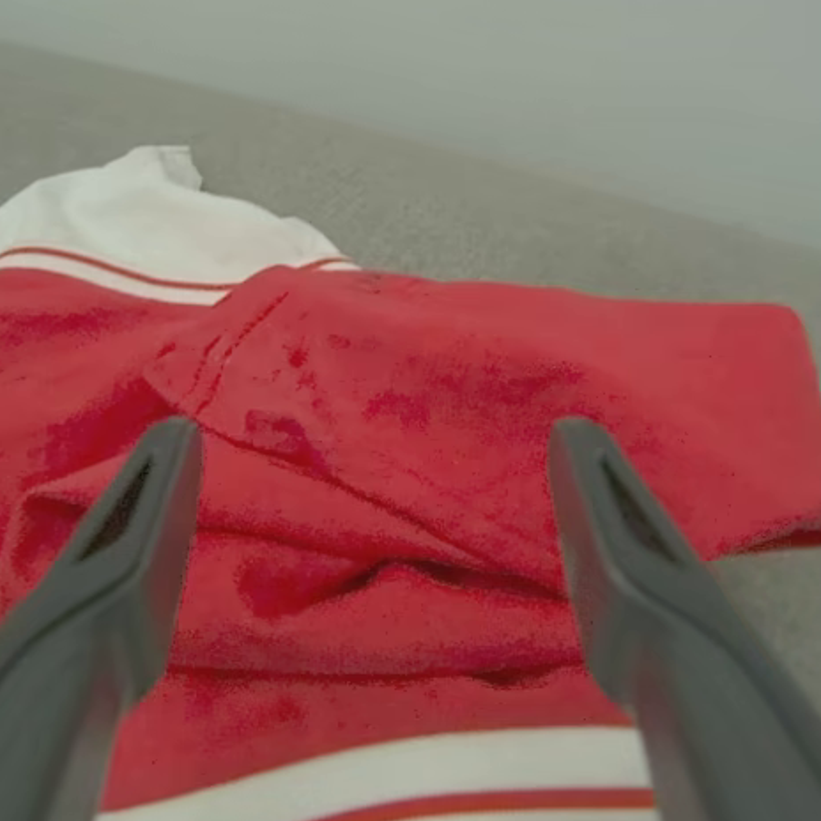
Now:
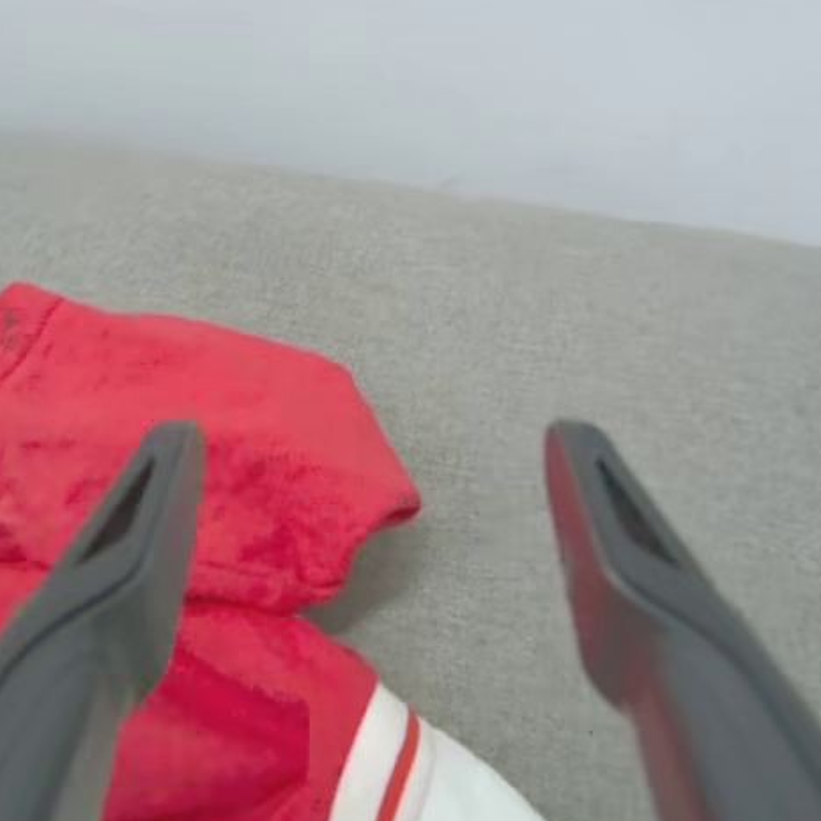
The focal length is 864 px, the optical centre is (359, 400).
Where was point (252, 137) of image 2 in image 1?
[529, 147]
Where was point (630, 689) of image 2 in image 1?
on the gripper
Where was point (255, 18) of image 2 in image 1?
[568, 21]
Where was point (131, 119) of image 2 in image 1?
[400, 112]
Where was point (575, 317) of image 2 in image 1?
out of view
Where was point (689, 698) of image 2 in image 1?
on the gripper
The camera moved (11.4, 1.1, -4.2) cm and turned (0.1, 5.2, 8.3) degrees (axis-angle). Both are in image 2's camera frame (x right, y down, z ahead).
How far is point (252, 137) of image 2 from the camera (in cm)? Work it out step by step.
In image 1: (529, 147)
Lens distortion: small
Corrected for the turn = (529, 147) rotated by (-0.1, -5.2, -8.3) degrees = (411, 136)
Shift in x = 411 − 252 = 159 px
Pixels from centre = 411 − 359 = 52 px
Depth = (focal length × move right − pixels from centre × move ahead) ÷ shift = (864 × 11.4 − 52 × (-4.2)) ÷ 159 = (9849.6 − (-218.4)) ÷ 159 = 10068 ÷ 159 = 63.3 cm
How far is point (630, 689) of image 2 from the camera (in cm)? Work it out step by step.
In image 1: it moves with the camera, so can't triangulate
Depth by eye ≈ 8.0 cm
